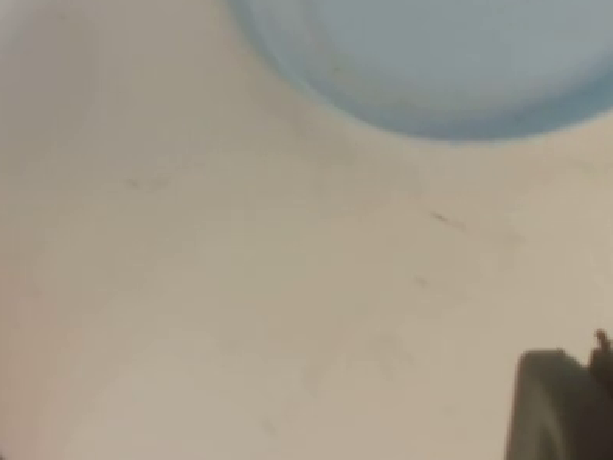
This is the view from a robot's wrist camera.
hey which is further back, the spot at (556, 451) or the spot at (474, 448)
spot at (474, 448)
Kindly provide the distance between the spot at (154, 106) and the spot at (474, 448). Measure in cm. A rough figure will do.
19
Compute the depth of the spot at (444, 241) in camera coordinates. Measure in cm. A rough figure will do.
35
